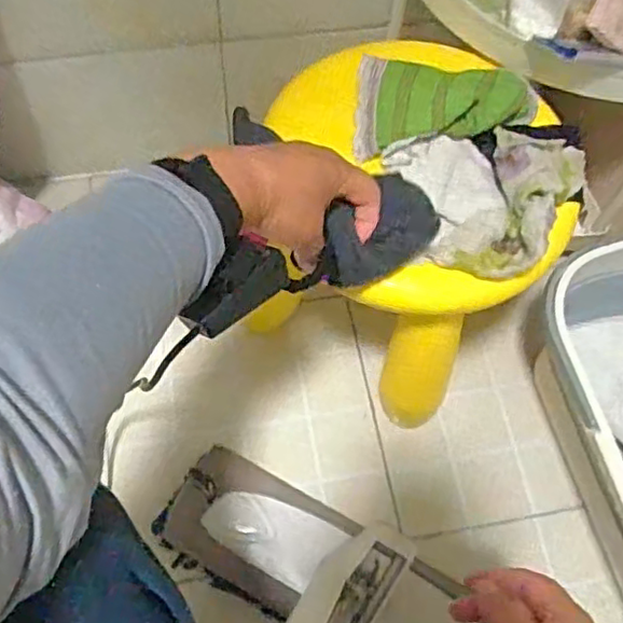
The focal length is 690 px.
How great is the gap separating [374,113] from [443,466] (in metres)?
0.40

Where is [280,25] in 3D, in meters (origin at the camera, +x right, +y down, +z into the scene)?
(-0.034, -0.314, 0.764)

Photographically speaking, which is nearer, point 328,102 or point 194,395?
point 328,102

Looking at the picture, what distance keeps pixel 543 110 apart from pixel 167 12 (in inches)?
15.79

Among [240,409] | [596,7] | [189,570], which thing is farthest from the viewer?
[240,409]

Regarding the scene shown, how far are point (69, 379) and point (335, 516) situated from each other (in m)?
0.49

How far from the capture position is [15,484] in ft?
0.78

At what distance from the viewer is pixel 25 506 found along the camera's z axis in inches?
9.53

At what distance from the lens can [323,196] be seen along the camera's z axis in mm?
475

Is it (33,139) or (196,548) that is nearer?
(196,548)

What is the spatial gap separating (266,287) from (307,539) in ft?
1.21

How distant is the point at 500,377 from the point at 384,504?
0.21 metres

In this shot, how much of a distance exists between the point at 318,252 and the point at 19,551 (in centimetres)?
31.8

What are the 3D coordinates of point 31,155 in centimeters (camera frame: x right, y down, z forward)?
(-32.6, -18.1, 80.8)

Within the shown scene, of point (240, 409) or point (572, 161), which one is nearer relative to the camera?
point (572, 161)

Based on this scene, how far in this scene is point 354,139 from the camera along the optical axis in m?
0.60

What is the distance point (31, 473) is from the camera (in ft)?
0.81

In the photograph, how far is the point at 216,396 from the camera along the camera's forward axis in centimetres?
78.2

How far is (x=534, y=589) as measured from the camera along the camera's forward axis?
45.8cm

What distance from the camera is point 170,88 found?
0.80m

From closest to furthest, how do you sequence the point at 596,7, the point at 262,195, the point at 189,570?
1. the point at 262,195
2. the point at 596,7
3. the point at 189,570

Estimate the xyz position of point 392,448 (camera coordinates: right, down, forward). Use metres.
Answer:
(0.093, 0.156, 0.779)

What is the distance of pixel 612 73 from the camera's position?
607 mm
